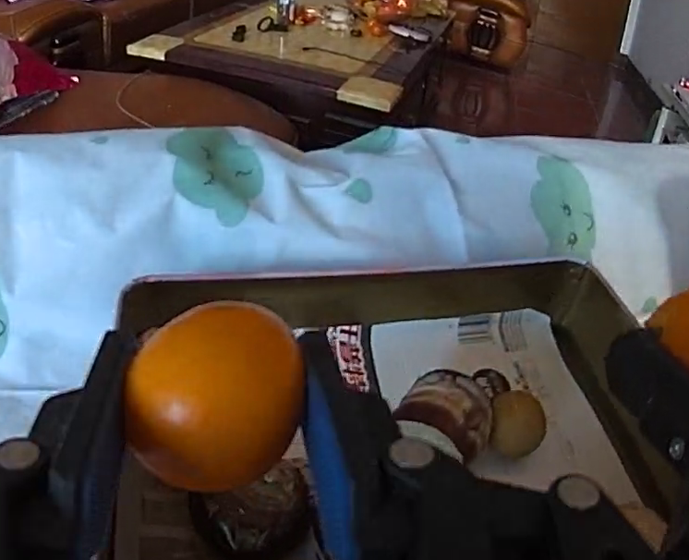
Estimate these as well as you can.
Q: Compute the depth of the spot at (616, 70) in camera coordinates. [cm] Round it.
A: Roughly 385 cm.
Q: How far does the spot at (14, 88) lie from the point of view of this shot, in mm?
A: Estimated at 1075 mm.
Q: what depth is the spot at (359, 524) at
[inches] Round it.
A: Around 3 in.
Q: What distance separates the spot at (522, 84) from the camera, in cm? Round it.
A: It's 314 cm away.
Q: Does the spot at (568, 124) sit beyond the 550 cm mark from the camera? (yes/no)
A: no
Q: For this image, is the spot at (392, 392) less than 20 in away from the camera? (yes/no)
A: yes
